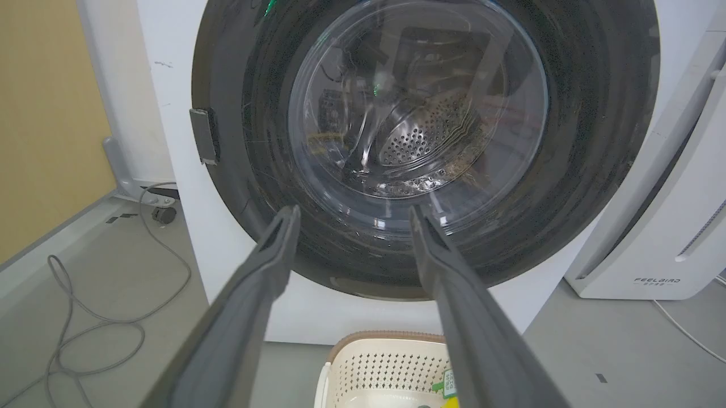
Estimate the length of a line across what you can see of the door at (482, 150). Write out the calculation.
Physical size ~ 48.8 cm
Endpoints: (198, 150), (638, 150)
Size in pixels = 638 - 198 = 440 px
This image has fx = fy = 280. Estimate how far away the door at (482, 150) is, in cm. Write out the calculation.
Distance = focal length * physical size / size in pixels = 280 * 48.8 / 440 = 31.1 cm
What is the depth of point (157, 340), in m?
0.574
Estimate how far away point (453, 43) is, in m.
0.320
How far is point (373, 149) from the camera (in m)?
0.404
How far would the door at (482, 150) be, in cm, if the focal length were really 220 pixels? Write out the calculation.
Distance = focal length * physical size / size in pixels = 220 * 48.8 / 440 = 24.4 cm
